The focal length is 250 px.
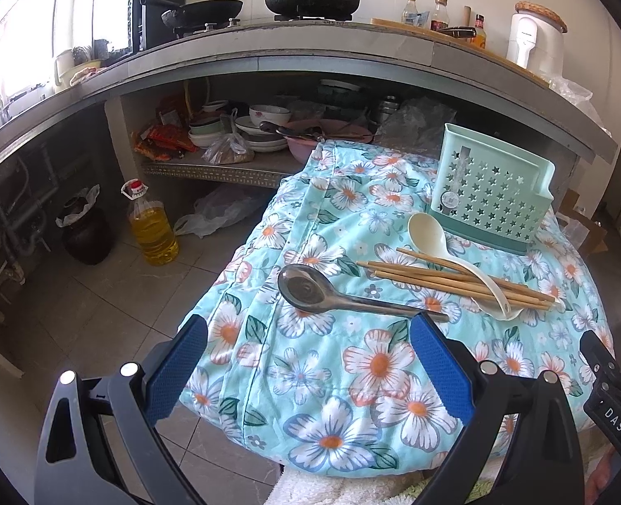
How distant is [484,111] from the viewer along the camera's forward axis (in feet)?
1.939

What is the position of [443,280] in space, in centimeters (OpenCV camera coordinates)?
(14.5, 3.1, 25.0)

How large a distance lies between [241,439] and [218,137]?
0.848 m

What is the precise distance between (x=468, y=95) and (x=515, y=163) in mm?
297

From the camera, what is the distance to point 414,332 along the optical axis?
0.108 meters

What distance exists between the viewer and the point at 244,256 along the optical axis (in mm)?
299

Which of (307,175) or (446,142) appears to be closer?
(446,142)

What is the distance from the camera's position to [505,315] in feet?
0.700

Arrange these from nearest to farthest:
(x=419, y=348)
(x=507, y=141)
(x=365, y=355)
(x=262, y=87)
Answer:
(x=419, y=348), (x=365, y=355), (x=507, y=141), (x=262, y=87)

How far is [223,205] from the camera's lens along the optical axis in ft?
3.386

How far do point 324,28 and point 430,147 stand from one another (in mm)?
420

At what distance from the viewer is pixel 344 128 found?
78.3cm

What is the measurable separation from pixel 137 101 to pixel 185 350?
1012mm

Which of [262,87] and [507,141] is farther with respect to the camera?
[262,87]

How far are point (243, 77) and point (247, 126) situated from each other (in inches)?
16.30

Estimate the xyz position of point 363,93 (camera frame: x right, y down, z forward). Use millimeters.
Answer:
(195, -580, 786)

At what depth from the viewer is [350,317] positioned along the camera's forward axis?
0.758 ft

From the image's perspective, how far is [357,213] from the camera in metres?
0.333

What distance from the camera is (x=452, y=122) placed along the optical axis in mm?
563

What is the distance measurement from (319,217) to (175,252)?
831mm

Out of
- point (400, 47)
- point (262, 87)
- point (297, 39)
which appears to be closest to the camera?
point (400, 47)

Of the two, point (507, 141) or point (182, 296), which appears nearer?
point (507, 141)

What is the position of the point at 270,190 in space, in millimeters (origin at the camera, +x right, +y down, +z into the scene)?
(-178, -277, 1098)
